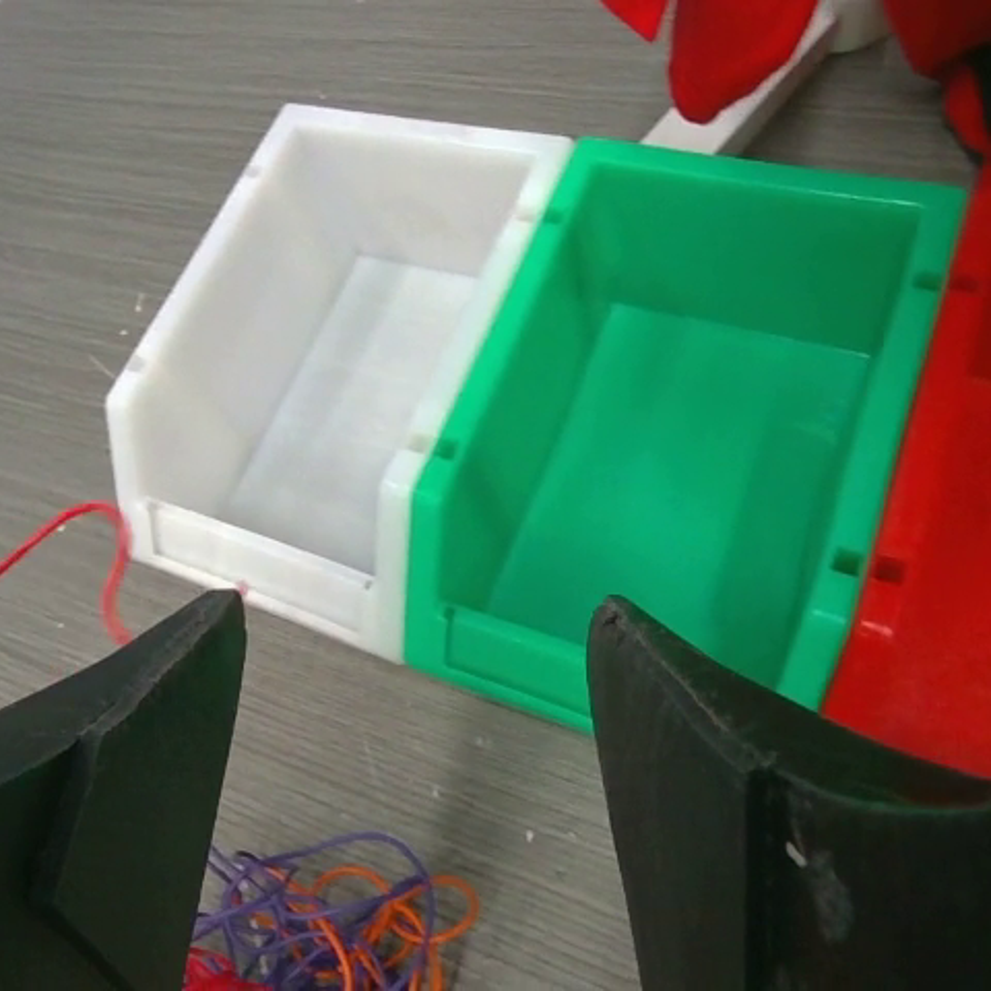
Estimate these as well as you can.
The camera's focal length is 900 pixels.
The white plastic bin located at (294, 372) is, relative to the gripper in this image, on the left.
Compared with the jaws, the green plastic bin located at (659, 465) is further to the right in the image.
